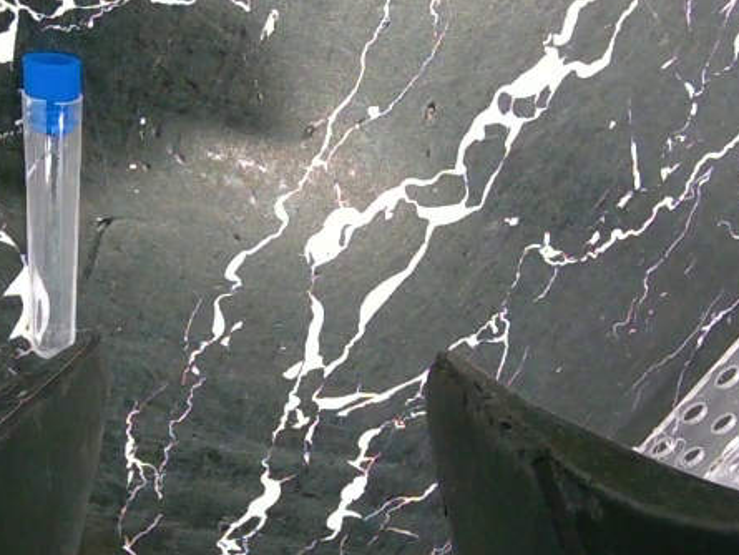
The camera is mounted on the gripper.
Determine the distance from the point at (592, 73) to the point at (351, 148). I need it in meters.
0.071 meters
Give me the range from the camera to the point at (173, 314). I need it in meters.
0.207 meters
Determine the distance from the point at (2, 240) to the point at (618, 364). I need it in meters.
0.218 meters
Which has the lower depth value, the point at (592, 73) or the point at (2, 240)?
the point at (2, 240)
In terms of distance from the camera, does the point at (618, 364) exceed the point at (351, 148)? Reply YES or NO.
YES
